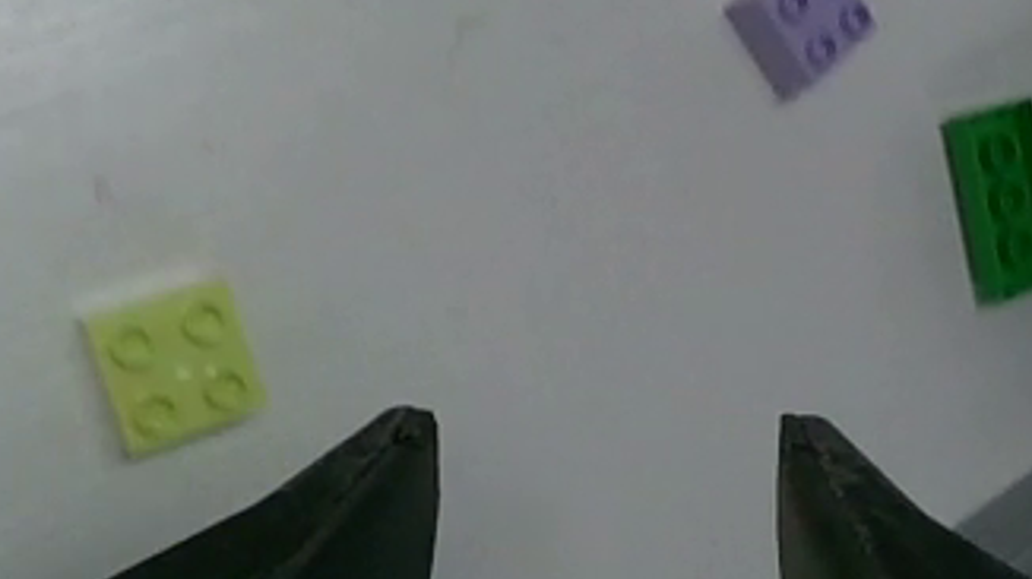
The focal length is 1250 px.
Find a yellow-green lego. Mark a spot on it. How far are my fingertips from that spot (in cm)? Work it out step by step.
Where the fingertips would meet: pixel (602, 440), depth ≈ 14.9 cm
Yellow-green lego: pixel (175, 362), depth ≈ 27.6 cm
Forward = object depth − fingertip depth = 27.6 − 14.9 = 12.7 cm
Right of the fingertips ≈ -10.0 cm
Down from the fingertips ≈ -0.3 cm
Straight-line distance = √(forward² + right² + down²) = √(12.7² + (-10.0)² + (-0.3)²) = 16.2 cm
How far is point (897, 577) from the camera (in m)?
0.09
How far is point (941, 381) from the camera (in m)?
0.42
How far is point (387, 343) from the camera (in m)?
0.32
